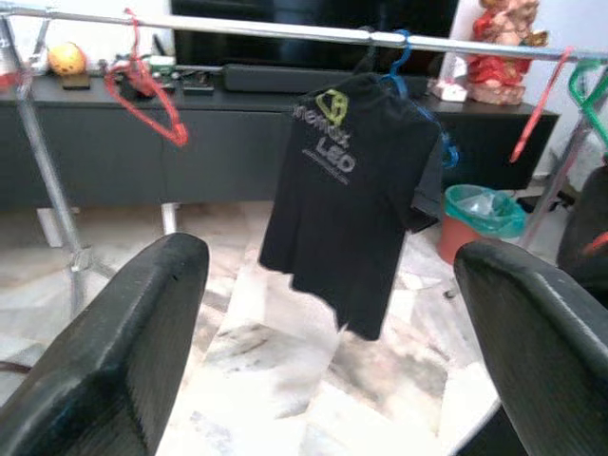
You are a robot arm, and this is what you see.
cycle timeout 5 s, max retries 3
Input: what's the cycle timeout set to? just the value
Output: 5 s
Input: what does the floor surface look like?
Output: pale tiles with grey-brown marbling
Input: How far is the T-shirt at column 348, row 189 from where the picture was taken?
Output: ~30.1 inches
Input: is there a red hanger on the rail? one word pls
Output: Yes
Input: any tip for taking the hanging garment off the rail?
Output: Lift its hanger up so the hook clears the rail before pulling it away.
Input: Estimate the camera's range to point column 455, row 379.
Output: ~39.9 inches
